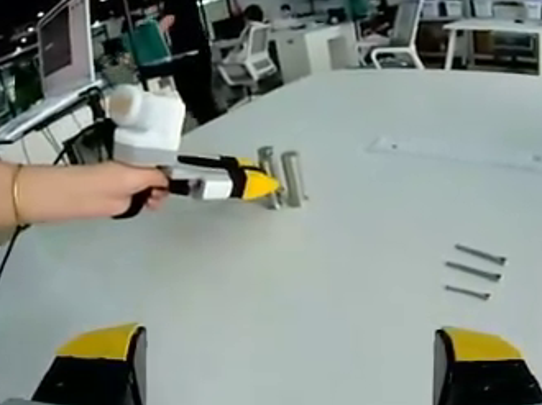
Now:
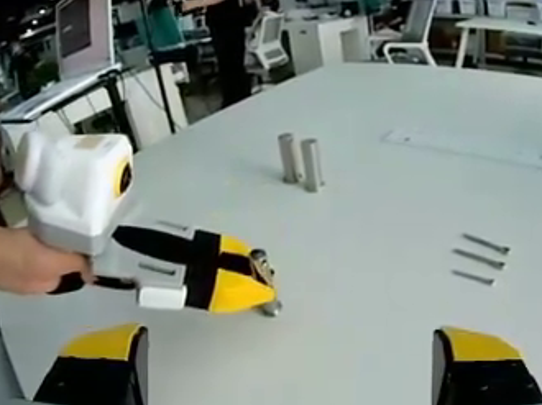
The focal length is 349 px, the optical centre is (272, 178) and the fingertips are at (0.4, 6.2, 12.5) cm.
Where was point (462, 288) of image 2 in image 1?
[457, 304]
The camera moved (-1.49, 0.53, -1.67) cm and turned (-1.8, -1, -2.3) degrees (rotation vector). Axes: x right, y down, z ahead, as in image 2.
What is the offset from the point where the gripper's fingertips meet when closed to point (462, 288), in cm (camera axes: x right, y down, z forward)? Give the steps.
Same point in image 1: (457, 304)
Lens distortion: too large to triangulate
Depth by eye ≈ 25.1 cm
Right of the camera ≈ 15.9 cm
Down from the camera ≈ 9.3 cm
From the fingertips = (right, down, depth) − fingertips = (15.9, 9.3, 25.1) − (0.4, 6.2, 12.5) = (15.5, 3.1, 12.6) cm
Between the fingers? no
